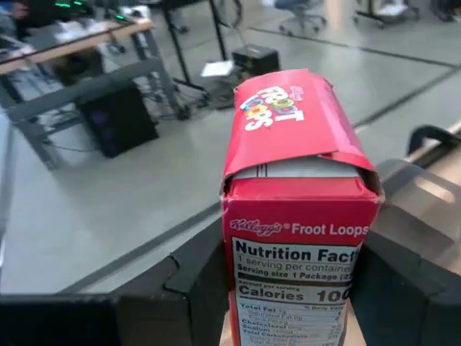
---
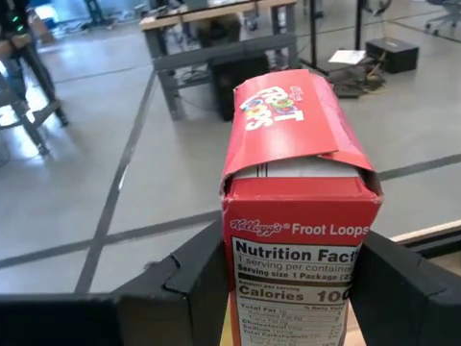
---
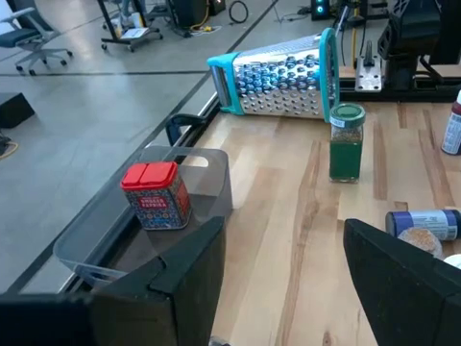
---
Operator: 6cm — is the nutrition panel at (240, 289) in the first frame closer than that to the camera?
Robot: nope
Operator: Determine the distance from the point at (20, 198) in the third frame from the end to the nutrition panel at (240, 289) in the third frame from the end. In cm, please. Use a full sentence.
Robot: The 3D distance between the point at (20, 198) in the third frame from the end and the nutrition panel at (240, 289) in the third frame from the end comes to 278cm.
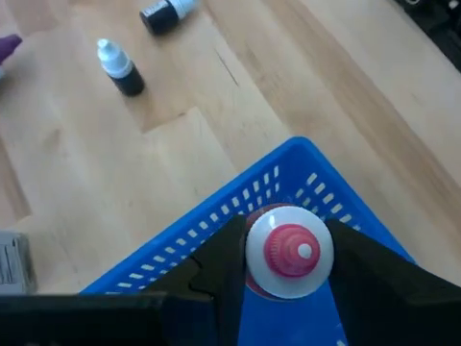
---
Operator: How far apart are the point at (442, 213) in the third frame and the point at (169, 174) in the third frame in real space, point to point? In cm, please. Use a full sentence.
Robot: The actual distance between the point at (442, 213) in the third frame and the point at (169, 174) in the third frame is close to 32cm.
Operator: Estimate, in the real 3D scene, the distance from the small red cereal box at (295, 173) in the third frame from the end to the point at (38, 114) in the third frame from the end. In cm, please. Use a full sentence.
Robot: The real-world distance between the small red cereal box at (295, 173) in the third frame from the end and the point at (38, 114) in the third frame from the end is approximately 331cm.
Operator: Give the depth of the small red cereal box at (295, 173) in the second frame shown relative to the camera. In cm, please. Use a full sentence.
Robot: The camera sees the small red cereal box at (295, 173) in the second frame shown at a depth of 8cm.
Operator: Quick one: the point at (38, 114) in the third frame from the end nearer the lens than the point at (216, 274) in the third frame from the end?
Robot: nope
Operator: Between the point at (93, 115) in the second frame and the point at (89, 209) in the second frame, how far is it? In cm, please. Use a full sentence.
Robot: The 3D distance between the point at (89, 209) in the second frame and the point at (93, 115) in the second frame comes to 158cm.
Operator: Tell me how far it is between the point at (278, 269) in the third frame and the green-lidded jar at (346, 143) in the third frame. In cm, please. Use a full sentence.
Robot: The Euclidean distance from the point at (278, 269) in the third frame to the green-lidded jar at (346, 143) in the third frame measures 18cm.
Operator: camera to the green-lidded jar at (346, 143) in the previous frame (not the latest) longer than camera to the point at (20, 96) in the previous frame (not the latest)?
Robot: nope
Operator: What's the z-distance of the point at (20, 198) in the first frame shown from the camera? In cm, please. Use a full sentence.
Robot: In camera coordinates, the point at (20, 198) in the first frame shown has a depth of 240cm.
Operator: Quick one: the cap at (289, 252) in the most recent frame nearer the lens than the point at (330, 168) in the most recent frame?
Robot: yep
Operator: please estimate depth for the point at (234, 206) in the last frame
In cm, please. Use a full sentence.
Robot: The depth of the point at (234, 206) in the last frame is 17cm.
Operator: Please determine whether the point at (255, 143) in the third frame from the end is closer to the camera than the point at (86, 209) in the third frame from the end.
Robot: yep
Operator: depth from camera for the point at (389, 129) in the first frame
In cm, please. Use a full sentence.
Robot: Seen from the camera, the point at (389, 129) in the first frame lies at a depth of 206cm.
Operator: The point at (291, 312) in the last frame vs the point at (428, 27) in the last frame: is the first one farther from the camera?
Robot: nope
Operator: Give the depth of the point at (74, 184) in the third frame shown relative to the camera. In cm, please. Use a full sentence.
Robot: The range from the camera to the point at (74, 184) in the third frame shown is 202cm.
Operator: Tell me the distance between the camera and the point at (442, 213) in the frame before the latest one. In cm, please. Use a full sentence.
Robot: In camera coordinates, the point at (442, 213) in the frame before the latest one has a depth of 33cm.
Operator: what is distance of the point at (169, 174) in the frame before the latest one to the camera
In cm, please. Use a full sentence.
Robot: In camera coordinates, the point at (169, 174) in the frame before the latest one has a depth of 39cm.
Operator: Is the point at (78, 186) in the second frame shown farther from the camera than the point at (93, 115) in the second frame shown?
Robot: nope
